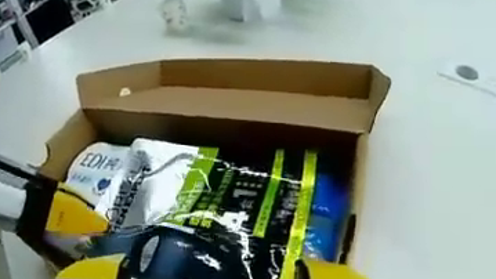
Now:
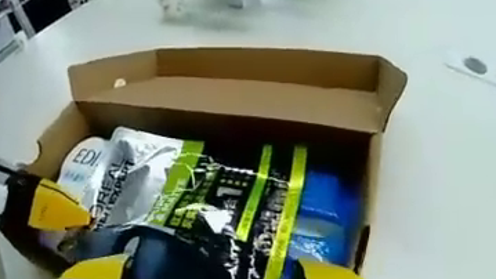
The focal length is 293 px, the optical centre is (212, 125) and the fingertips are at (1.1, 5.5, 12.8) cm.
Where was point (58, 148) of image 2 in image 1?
[66, 152]
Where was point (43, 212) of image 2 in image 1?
[61, 216]
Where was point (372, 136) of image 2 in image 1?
[359, 135]
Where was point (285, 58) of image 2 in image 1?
[283, 69]
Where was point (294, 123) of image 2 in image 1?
[290, 126]
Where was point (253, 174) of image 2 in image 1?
[267, 177]
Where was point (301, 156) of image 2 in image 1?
[312, 160]
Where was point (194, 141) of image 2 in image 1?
[208, 148]
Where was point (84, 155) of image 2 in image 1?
[91, 159]
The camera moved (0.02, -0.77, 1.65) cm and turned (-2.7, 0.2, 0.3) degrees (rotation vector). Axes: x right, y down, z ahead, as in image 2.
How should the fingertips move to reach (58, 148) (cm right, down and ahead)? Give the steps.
In image 1: (66, 152)
Lens distortion: too large to triangulate
Depth ~ 27.4 cm
Right of the camera ~ -16.0 cm
Down from the camera ~ 2.4 cm
Offset = (right, down, depth) - fingertips = (-16.0, 2.4, 27.4) - (1.1, 5.5, 12.8) = (-17.1, -3.1, 14.6) cm
Is that point where the fingertips would close? no
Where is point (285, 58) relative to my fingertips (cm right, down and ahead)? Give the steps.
In image 1: (283, 69)
Lens distortion: small
Without the rotation = (283, 69) rotated by (2.7, -0.2, -0.3) degrees = (282, 54)
Shift in y = 54 - 58 = -4 px, too small to triangulate
Depth ~ 31.9 cm
Right of the camera ~ 8.2 cm
Down from the camera ~ -7.6 cm
Offset = (right, down, depth) - fingertips = (8.2, -7.6, 31.9) - (1.1, 5.5, 12.8) = (7.1, -13.1, 19.1) cm
Is that point where the fingertips would close? no
